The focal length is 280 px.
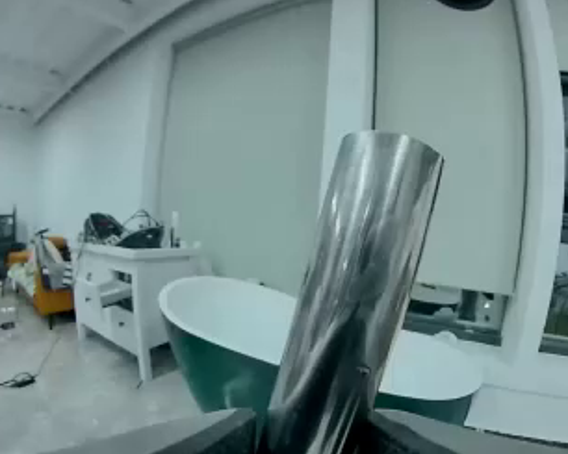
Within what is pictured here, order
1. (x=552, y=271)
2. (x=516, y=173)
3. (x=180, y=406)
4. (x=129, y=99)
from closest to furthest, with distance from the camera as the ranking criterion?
(x=552, y=271) → (x=516, y=173) → (x=180, y=406) → (x=129, y=99)

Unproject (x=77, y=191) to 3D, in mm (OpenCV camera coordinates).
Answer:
(-2345, -468, 2878)

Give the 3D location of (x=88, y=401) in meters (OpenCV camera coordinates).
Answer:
(-1.057, 0.870, 1.146)

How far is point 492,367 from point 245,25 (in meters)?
2.649

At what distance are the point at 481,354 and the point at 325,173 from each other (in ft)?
3.843

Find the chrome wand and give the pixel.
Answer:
[357,288]

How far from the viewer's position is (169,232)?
1.728 metres

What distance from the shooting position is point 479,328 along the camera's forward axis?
129.0 cm

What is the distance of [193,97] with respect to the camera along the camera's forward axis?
2.167 meters

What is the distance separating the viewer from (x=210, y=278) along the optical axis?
136.5cm

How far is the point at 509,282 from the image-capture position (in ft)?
3.526

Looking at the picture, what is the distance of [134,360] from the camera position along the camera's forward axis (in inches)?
64.63

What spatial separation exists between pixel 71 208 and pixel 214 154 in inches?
87.15

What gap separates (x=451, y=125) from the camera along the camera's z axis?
4.103 ft

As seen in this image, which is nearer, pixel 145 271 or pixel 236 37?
pixel 145 271

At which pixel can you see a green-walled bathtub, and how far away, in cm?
(205, 384), 81.3 cm

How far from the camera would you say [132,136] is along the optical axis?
2.308 m

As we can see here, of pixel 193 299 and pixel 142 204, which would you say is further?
pixel 142 204

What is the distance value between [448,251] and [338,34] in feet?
4.221
